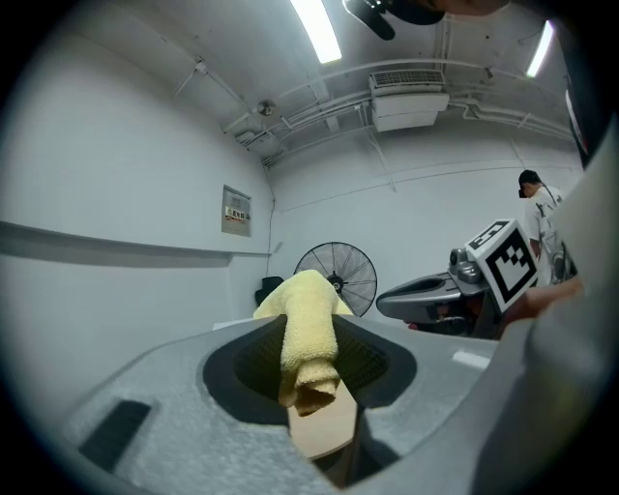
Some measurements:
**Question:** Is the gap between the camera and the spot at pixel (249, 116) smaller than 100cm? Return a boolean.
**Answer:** False

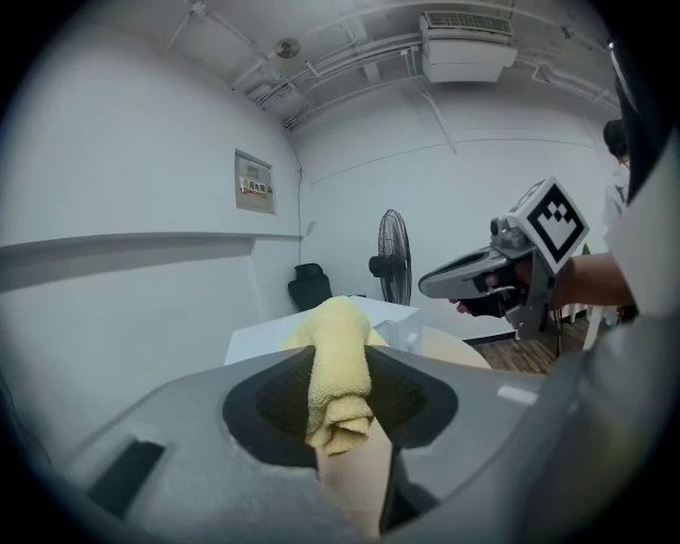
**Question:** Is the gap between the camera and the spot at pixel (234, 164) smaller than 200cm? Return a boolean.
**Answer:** True

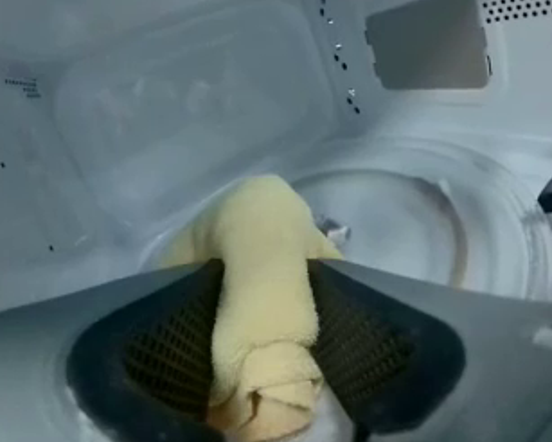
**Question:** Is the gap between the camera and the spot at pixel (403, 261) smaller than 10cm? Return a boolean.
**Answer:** False

